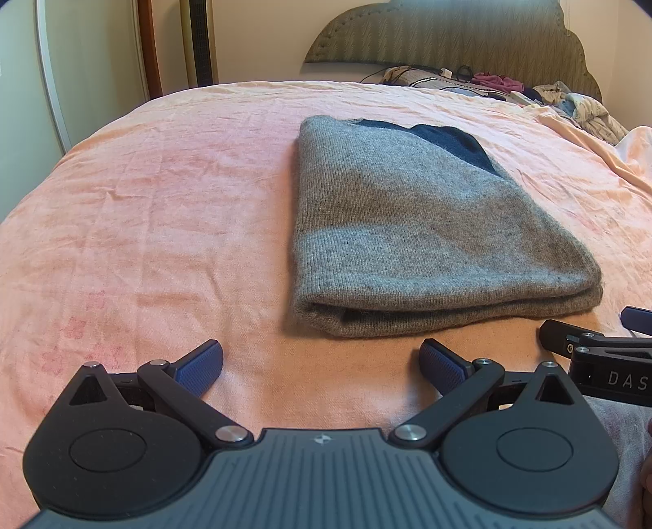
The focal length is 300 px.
nearer the camera, the surface at (434, 394) or the surface at (482, 374) = surface at (482, 374)
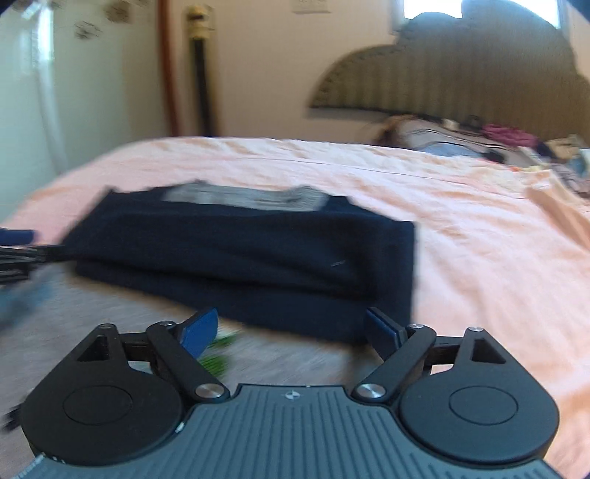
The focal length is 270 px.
nearer the camera, the surface at (209, 91) or the surface at (59, 290) = surface at (59, 290)
